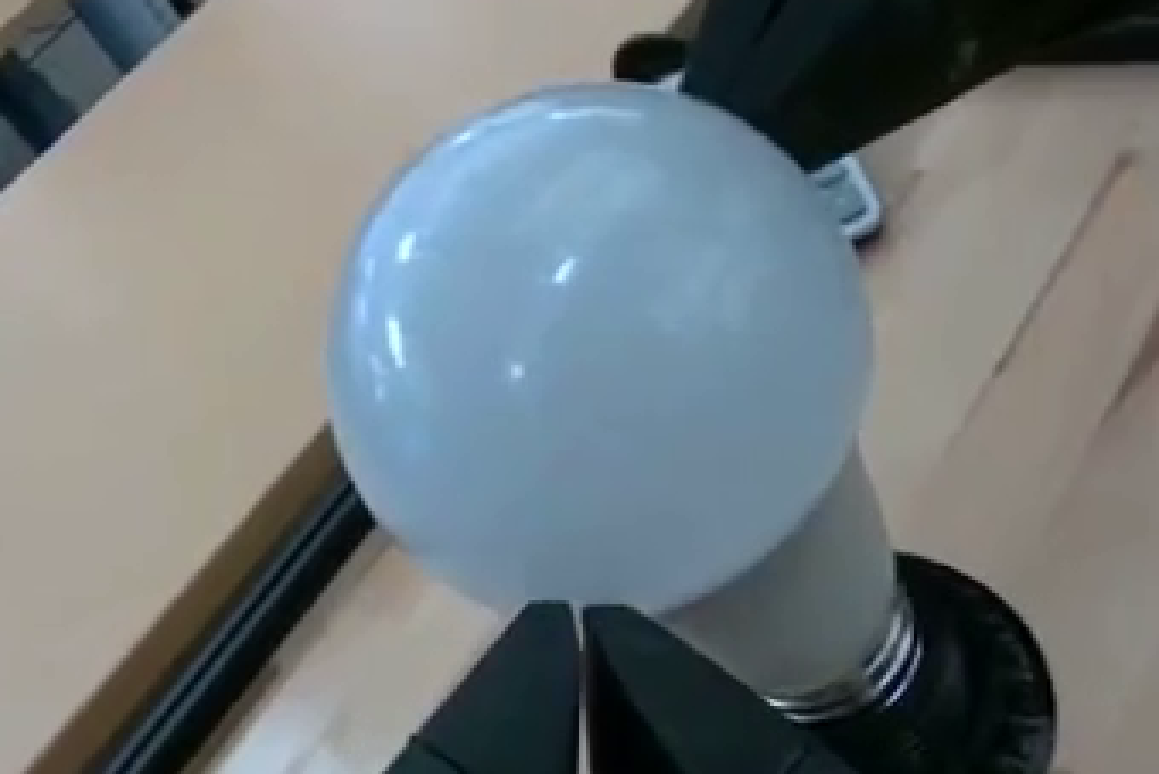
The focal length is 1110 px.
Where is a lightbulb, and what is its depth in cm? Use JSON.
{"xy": [601, 342], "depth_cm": 10.4}
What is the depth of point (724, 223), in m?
0.11
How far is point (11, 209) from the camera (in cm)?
115.1
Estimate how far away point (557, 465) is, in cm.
10.5
